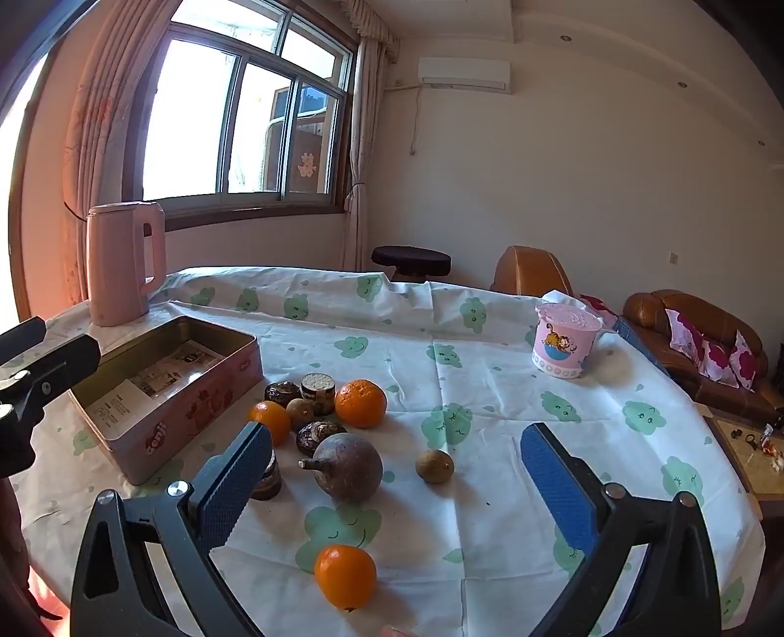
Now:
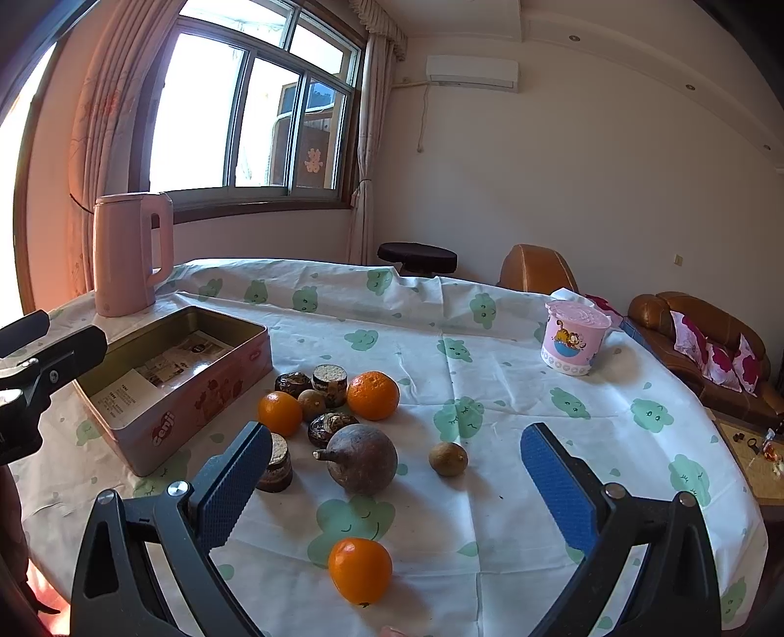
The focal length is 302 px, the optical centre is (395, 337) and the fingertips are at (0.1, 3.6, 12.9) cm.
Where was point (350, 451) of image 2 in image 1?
[334, 460]
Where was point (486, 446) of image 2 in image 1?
[474, 452]
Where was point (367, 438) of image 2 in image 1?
[352, 447]
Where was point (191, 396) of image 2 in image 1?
[183, 406]
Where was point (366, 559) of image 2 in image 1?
[350, 566]
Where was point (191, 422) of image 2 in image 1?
[183, 432]
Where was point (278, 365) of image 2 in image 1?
[268, 374]
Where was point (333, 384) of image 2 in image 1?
[321, 393]
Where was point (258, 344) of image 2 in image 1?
[248, 354]
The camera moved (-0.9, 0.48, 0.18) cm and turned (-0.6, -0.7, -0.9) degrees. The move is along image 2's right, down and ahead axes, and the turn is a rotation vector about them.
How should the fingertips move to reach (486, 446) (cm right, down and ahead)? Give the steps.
Match in image 1: (474, 452)
Lens distortion: too large to triangulate
Depth by eye ~ 24.3 cm
Right of the camera ~ 7.9 cm
Down from the camera ~ 9.5 cm
Offset = (right, down, depth) - fingertips = (7.9, 9.5, 24.3) - (0.1, 3.6, 12.9) = (7.8, 5.9, 11.4) cm
Would closing now pinch that exact spot? no
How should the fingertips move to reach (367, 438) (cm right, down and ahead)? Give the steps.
Match in image 1: (352, 447)
Lens distortion: too large to triangulate
Depth by eye ~ 18.1 cm
Right of the camera ~ -1.7 cm
Down from the camera ~ 6.3 cm
Offset = (right, down, depth) - fingertips = (-1.7, 6.3, 18.1) - (0.1, 3.6, 12.9) = (-1.8, 2.7, 5.2) cm
Would closing now pinch that exact spot? no
